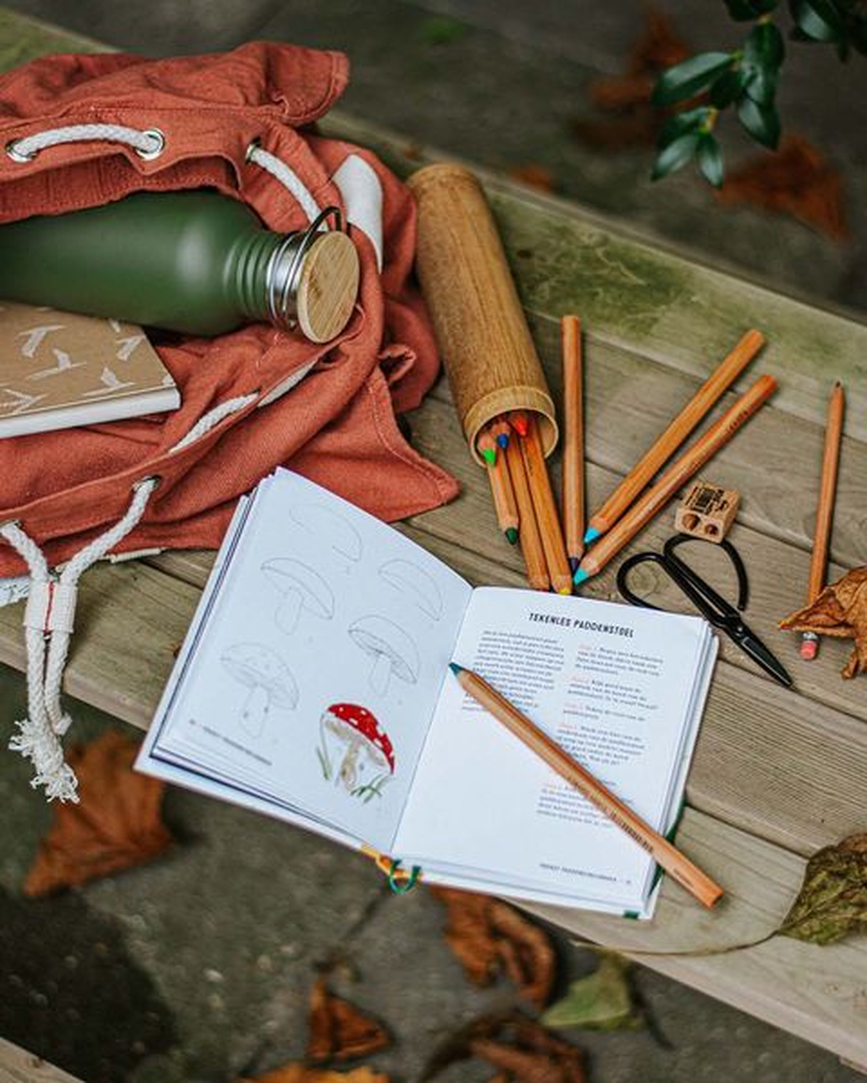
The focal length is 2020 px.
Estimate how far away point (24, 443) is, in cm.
109.9
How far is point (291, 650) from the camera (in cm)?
104.1
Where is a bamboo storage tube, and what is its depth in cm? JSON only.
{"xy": [477, 305], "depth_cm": 119.7}
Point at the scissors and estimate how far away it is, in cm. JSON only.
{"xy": [707, 600], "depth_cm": 112.3}
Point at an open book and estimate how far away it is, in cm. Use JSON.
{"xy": [398, 719], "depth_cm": 105.4}
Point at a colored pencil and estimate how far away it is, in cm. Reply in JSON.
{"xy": [826, 511], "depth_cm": 115.9}
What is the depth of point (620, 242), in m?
1.323
